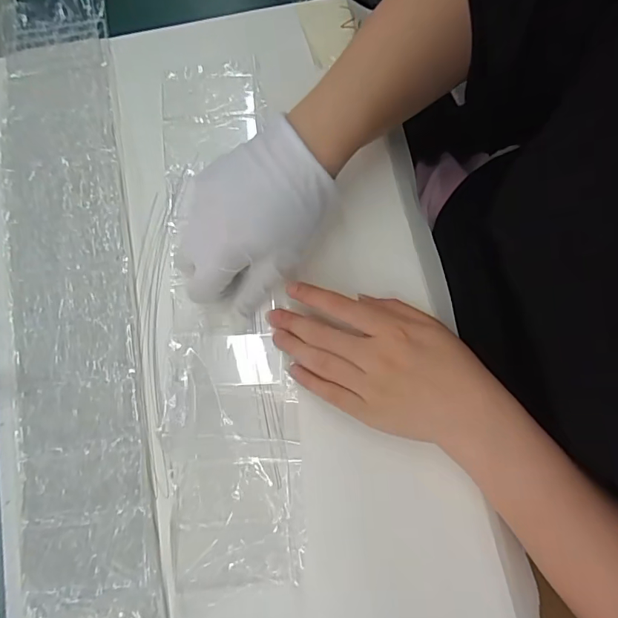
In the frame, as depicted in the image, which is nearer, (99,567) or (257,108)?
(99,567)

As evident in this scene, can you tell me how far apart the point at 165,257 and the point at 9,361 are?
0.138 metres

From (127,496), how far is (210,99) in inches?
12.76

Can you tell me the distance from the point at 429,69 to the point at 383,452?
28.2 centimetres

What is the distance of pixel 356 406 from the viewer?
0.999ft

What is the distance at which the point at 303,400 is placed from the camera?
0.332 m

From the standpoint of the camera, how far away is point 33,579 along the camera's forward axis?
11.71 inches

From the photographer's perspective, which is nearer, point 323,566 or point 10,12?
point 323,566

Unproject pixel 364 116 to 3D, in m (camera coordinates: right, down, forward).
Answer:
(0.038, -0.128, 0.299)

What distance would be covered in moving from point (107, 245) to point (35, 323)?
78mm

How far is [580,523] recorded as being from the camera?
26.7cm

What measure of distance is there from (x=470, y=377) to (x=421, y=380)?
3.3 cm

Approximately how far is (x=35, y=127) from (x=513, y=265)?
39.6cm

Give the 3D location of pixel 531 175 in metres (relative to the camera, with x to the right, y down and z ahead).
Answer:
(0.149, -0.089, 0.299)

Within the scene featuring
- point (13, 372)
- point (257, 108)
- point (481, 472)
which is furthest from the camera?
point (257, 108)

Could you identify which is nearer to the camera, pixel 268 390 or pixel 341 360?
pixel 341 360

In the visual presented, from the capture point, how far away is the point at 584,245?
28.8cm

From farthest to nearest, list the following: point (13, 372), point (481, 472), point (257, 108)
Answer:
point (257, 108), point (13, 372), point (481, 472)

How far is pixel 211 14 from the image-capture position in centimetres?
40.9

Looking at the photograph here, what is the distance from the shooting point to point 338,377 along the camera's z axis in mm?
306

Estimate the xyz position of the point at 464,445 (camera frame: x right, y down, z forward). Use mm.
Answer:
(103, 91, 293)

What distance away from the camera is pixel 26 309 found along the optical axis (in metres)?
0.344

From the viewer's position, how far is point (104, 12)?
0.413 meters
